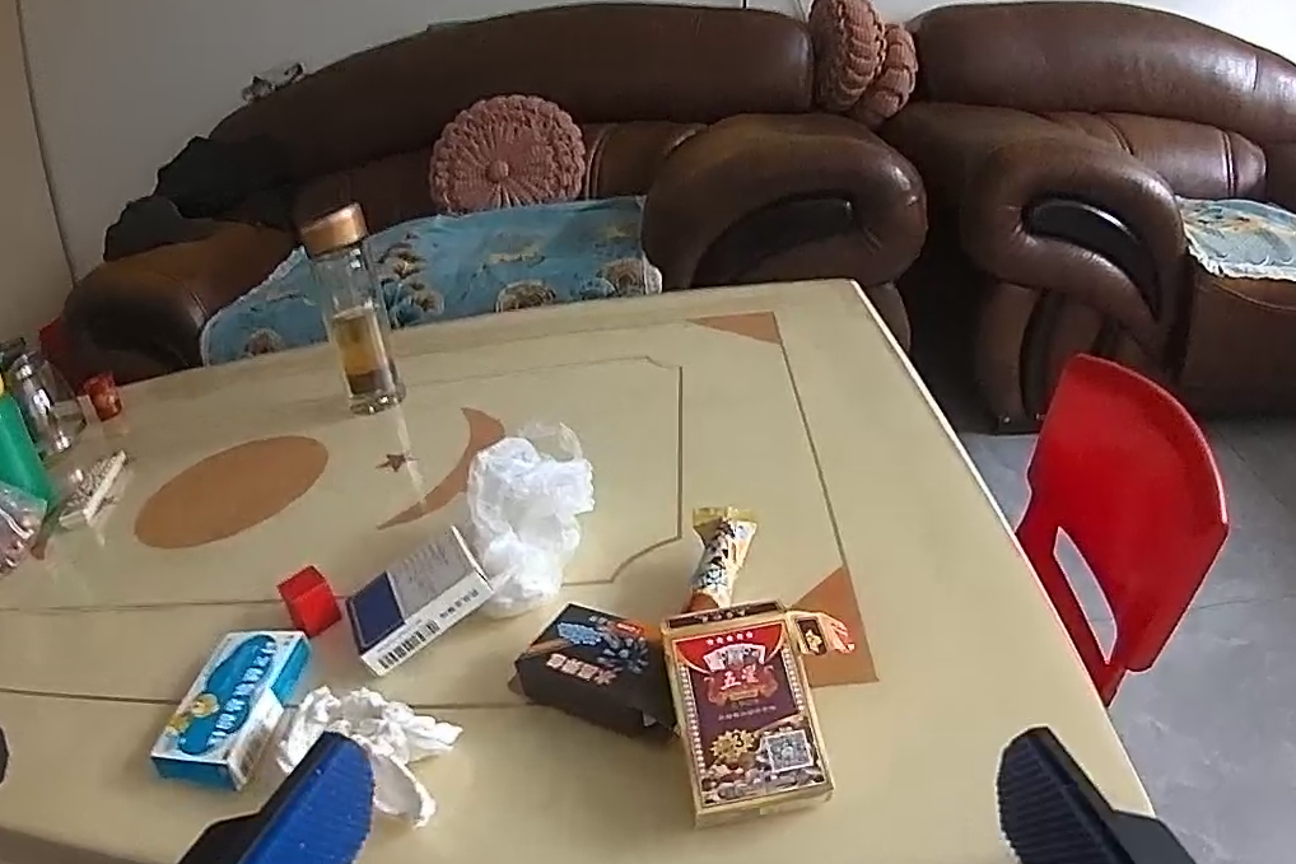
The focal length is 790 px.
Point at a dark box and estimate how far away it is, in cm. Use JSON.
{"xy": [596, 667], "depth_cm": 37.4}
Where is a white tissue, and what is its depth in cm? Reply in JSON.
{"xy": [390, 729], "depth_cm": 34.0}
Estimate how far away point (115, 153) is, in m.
1.941
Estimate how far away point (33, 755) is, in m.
0.369
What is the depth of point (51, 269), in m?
2.080
